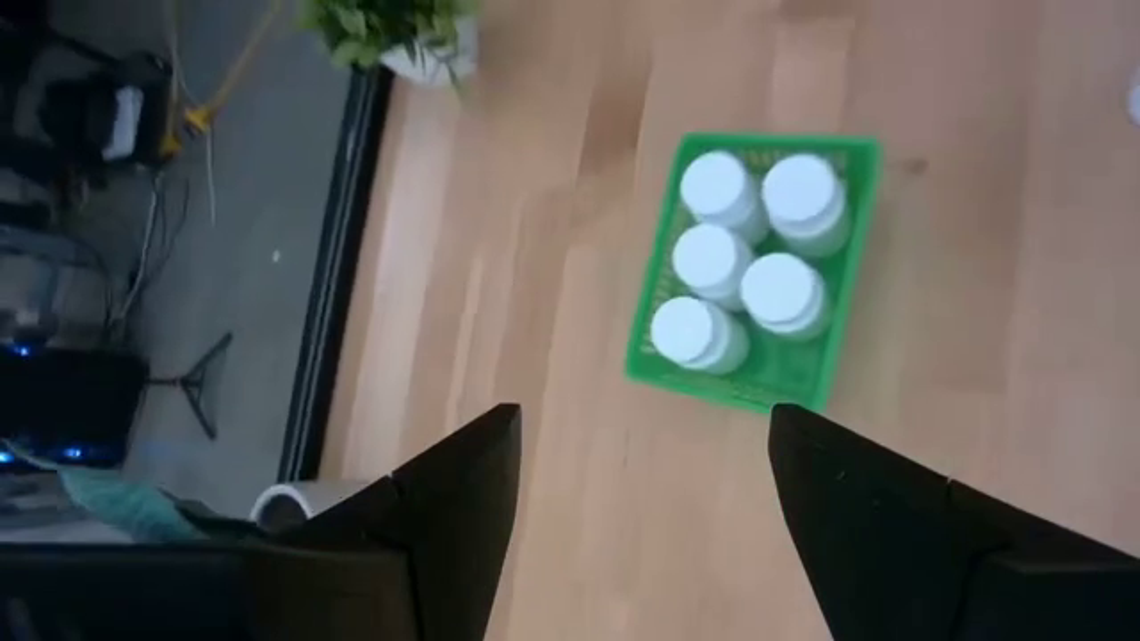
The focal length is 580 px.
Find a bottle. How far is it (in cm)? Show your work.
Position in the image: (699, 335)
Opposite edges: (689, 369), (710, 305)
Apparent size = √((710 - 689)² + (369 - 305)²) = 67 px
Actual size ≈ 3.7 cm
Depth = focal length × actual size / apparent size = 580 × 3.7 / 67 = 32.0 cm
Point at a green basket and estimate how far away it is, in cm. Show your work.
Position in the image: (786, 374)
Opposite edges: (656, 238), (854, 285)
Apparent size = √((854 - 656)² + (285 - 238)²) = 204 px
Actual size ≈ 11.4 cm
Depth = focal length × actual size / apparent size = 580 × 11.4 / 204 = 32.4 cm
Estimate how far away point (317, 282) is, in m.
2.116
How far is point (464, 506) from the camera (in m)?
0.073
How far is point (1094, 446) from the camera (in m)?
0.275
